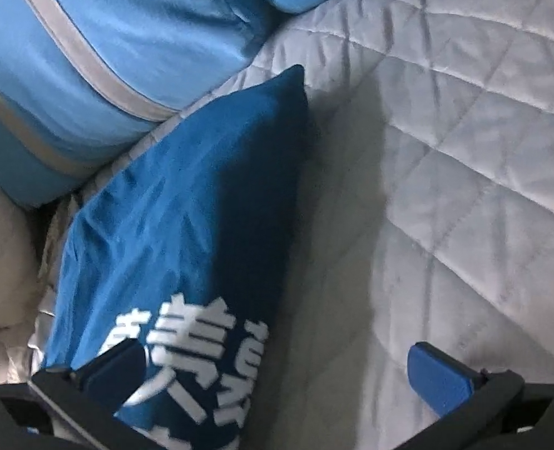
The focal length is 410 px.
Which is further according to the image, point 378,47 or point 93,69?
point 93,69

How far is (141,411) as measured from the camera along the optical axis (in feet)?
0.535

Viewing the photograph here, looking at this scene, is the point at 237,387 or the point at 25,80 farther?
the point at 25,80

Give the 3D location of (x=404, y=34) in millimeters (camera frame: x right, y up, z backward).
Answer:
(80, 122, -237)

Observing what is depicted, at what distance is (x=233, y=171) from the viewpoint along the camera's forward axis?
0.729 ft

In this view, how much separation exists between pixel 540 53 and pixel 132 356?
21.9 centimetres

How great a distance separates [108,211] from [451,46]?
279 millimetres

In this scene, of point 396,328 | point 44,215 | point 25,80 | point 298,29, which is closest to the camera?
point 396,328

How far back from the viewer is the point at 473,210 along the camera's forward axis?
15.9cm

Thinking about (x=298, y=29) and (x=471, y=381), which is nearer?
(x=471, y=381)

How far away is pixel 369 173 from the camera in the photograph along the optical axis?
214 mm

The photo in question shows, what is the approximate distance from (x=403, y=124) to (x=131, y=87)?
312 mm

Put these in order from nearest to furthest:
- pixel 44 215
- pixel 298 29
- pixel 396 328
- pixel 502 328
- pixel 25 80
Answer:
pixel 502 328
pixel 396 328
pixel 298 29
pixel 25 80
pixel 44 215

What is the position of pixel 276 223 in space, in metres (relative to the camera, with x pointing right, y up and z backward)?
(0.000, 0.001, -0.224)

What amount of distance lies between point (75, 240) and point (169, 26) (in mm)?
207

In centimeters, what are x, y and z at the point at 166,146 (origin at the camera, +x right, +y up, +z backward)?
(-8.1, 5.8, -29.5)

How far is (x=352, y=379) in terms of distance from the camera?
0.169 m

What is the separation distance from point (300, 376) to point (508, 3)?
23.4cm

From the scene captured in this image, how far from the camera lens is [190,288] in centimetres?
19.2

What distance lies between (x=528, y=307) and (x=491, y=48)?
5.50 inches

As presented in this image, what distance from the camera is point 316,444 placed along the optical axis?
0.547 feet

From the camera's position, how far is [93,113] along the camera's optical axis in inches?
17.57

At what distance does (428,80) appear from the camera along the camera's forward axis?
209 mm
